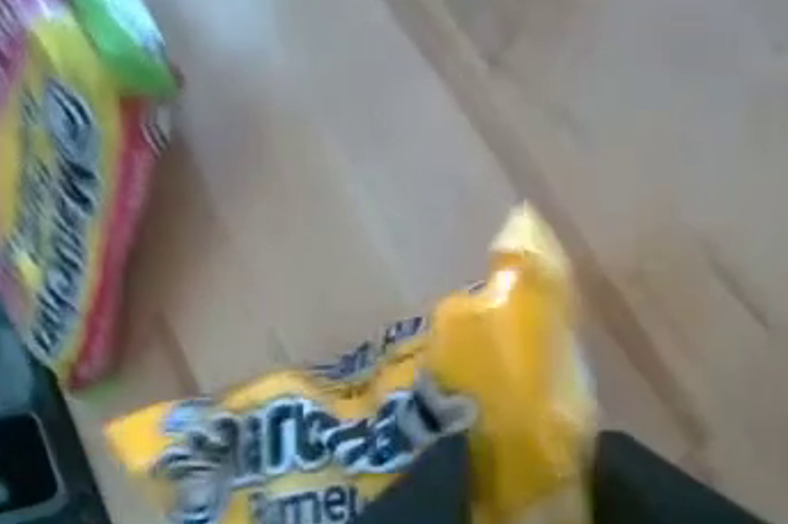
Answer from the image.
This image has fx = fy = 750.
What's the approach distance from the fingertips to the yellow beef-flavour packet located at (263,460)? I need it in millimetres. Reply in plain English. For the fingertips to be even with the yellow beef-flavour packet located at (263,460), the arm must advance 17 millimetres.
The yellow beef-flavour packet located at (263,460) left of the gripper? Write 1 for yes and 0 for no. 1
